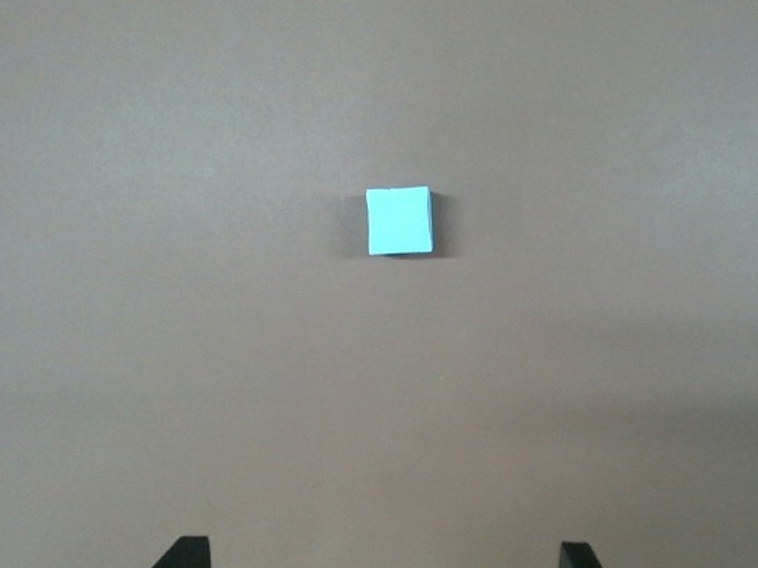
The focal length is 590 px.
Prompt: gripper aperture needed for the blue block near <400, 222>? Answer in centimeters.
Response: 6.3

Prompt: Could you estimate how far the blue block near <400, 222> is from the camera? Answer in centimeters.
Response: 56.2

